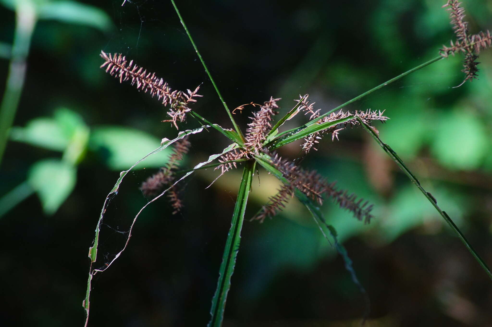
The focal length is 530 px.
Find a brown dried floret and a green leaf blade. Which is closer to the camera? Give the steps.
Brown dried floret: at (310, 191), depth ≈ 13.4 cm
Green leaf blade: at (52, 182), depth ≈ 25.0 cm
Comparison: 13.4 < 25.0
Closer: brown dried floret
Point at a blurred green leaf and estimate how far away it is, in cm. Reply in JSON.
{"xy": [127, 147], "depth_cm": 25.5}
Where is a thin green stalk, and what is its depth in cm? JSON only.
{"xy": [362, 95], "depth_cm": 14.0}
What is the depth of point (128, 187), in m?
0.361
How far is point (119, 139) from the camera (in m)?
0.261
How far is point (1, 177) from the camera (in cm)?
30.5
